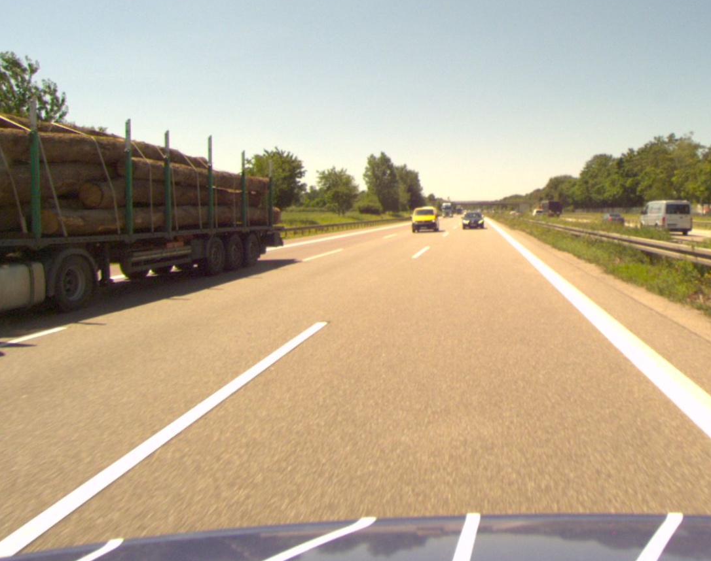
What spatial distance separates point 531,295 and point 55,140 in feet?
31.5

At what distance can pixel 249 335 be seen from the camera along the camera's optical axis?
9.09 metres

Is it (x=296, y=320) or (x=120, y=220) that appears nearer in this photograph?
(x=296, y=320)

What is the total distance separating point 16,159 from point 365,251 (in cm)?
1590

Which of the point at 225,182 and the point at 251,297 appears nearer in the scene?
the point at 251,297

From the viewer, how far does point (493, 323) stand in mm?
8558

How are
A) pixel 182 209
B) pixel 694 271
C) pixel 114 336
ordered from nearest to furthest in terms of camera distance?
1. pixel 114 336
2. pixel 694 271
3. pixel 182 209

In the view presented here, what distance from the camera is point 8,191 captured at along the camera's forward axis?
1033cm

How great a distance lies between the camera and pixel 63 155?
11835 mm

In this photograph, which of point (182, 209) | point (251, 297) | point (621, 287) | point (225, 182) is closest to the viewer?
point (621, 287)

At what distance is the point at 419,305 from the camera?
10.7m

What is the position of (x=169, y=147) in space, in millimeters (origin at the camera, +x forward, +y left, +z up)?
(14447, 4018, 3102)

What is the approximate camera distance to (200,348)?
8402mm

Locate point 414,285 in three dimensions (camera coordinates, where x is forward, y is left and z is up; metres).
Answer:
(13.56, -1.46, -0.08)

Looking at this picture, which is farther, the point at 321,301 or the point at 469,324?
the point at 321,301

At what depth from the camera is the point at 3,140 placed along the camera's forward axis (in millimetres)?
10621

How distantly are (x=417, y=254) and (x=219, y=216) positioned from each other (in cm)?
814

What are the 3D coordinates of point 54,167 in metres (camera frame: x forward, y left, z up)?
(11.78, 5.17, 2.10)

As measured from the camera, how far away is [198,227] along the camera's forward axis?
16.5 m

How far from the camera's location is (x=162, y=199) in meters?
14.6

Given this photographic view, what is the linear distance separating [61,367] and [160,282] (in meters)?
9.60

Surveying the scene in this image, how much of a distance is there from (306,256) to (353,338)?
16135 millimetres

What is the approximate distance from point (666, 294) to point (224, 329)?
7190mm
